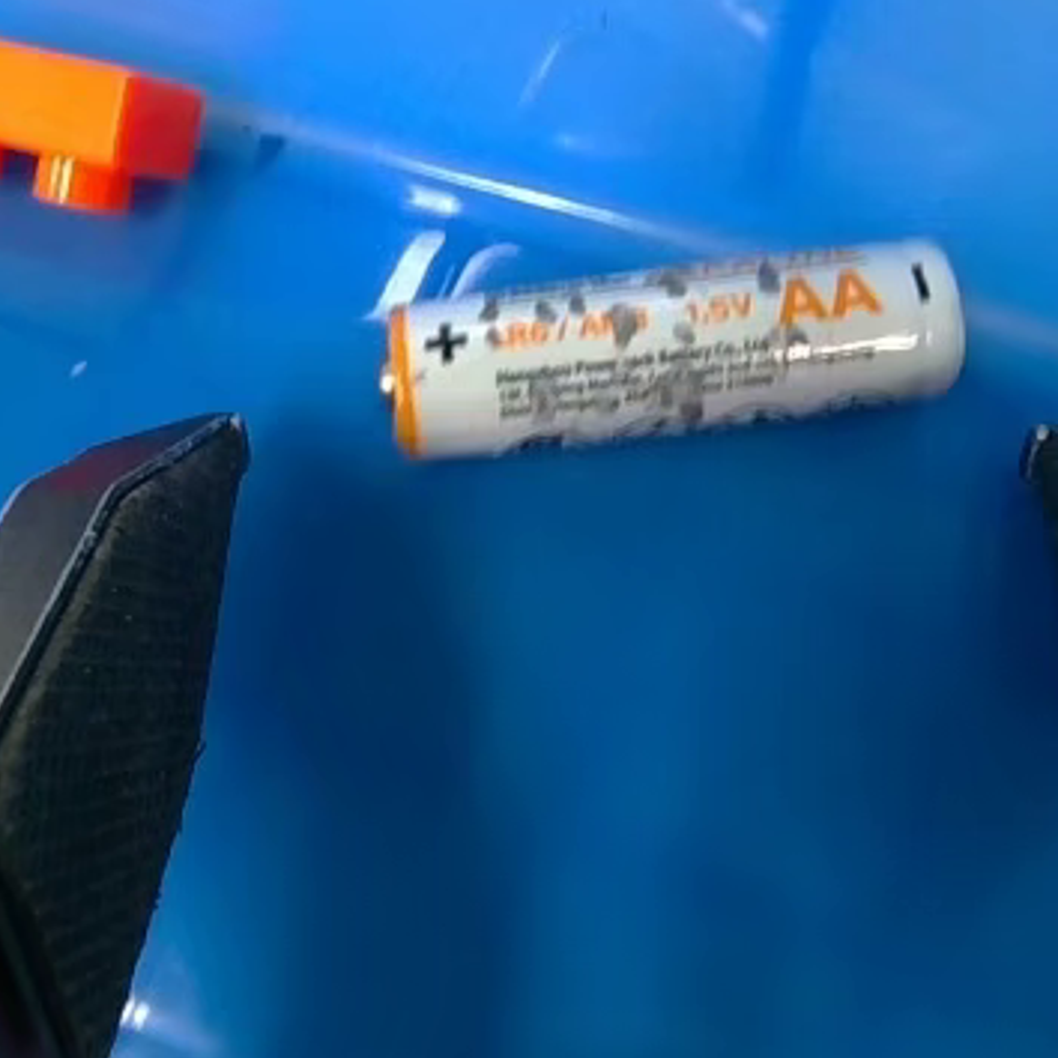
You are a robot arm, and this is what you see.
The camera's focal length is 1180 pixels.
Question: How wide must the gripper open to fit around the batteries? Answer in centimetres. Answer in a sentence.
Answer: The true width of the batteries is 1.4 centimetres.

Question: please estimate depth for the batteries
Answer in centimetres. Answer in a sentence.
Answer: Seen from the camera, the batteries lies at a depth of 9.7 centimetres.

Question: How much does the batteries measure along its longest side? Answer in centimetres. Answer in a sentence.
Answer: Measured along its longest side, the batteries is about 4.8 centimetres.

